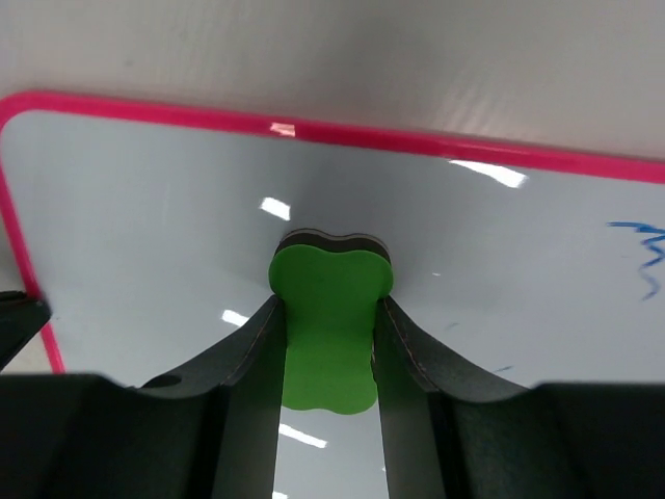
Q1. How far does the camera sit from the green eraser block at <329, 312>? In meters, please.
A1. 0.141

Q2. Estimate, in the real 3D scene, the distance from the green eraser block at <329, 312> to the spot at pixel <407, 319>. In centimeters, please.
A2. 3.3

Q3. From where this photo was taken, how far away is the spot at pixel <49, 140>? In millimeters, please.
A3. 139

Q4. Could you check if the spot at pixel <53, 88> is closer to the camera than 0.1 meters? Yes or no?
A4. No.

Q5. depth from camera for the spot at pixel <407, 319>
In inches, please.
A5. 4.6

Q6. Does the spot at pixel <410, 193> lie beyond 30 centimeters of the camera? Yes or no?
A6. No.

